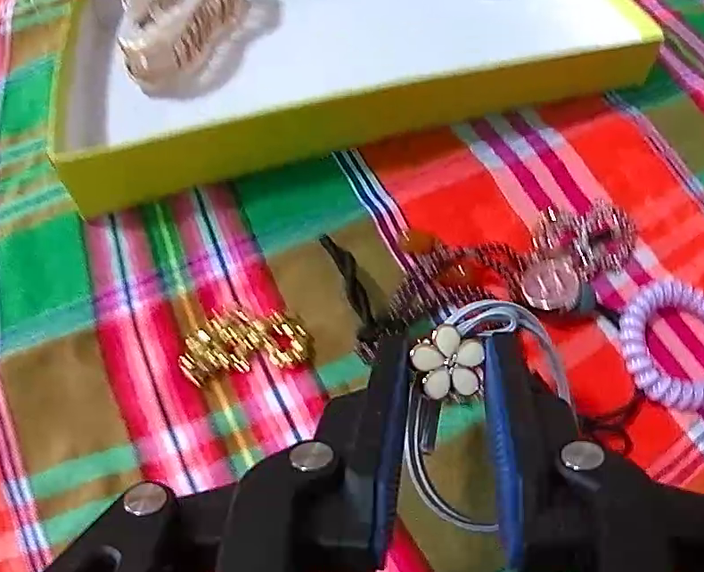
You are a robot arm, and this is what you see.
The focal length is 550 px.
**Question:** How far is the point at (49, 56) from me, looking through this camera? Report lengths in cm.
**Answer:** Its depth is about 25.8 cm.

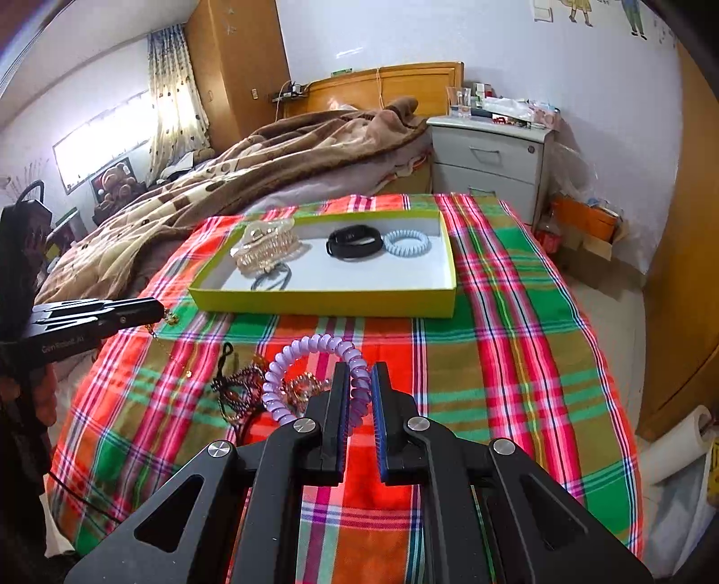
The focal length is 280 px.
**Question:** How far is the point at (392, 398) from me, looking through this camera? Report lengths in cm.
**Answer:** Its depth is about 9.3 cm.

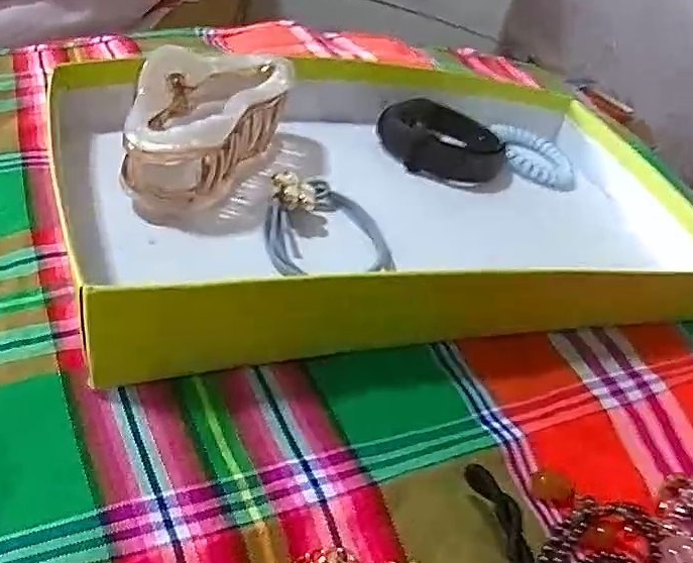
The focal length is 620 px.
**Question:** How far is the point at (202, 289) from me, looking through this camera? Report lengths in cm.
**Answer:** Its depth is about 13.9 cm.

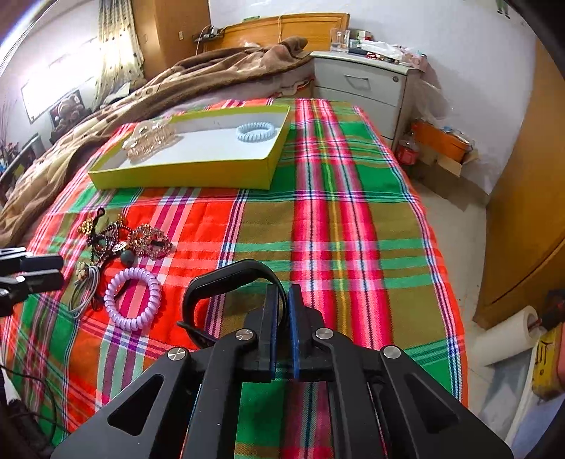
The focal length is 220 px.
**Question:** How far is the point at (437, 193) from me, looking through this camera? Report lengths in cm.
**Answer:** Its depth is about 91.4 cm.

